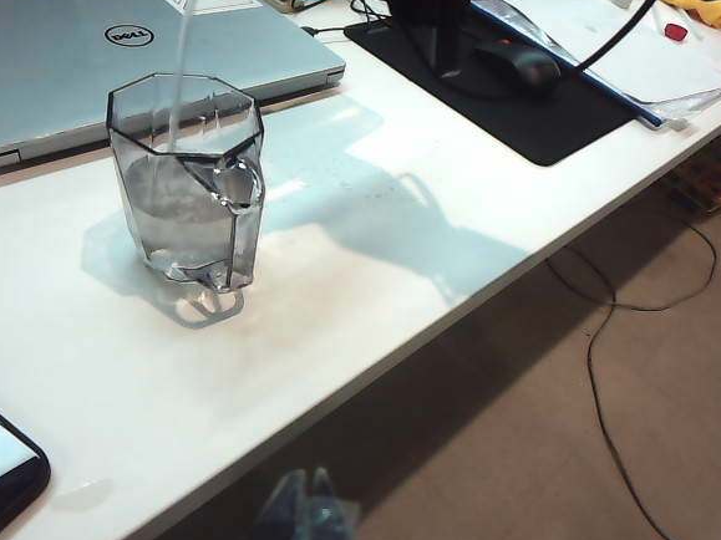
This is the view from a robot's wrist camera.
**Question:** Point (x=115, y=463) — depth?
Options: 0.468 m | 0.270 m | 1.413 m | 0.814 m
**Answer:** 0.270 m

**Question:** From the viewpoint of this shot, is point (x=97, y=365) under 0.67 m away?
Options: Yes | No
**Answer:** Yes

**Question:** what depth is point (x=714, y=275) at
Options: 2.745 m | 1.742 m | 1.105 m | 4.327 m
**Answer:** 1.742 m

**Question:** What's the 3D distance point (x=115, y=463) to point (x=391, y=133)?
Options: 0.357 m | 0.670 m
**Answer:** 0.357 m

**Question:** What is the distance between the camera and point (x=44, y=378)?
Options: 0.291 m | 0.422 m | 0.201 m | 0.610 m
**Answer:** 0.291 m

